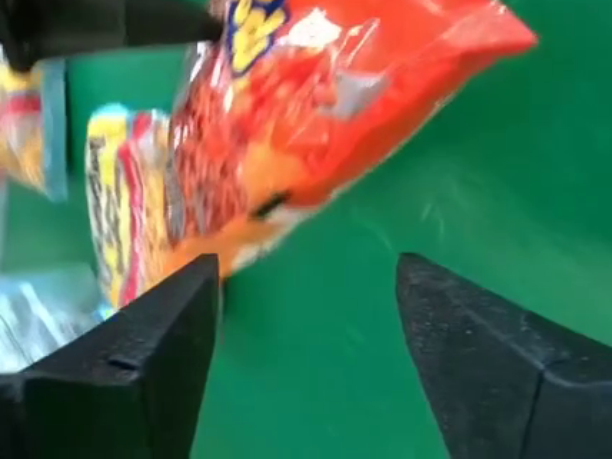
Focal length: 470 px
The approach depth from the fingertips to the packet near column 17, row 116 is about ten inches.
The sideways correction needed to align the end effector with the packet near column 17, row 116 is eight inches left.
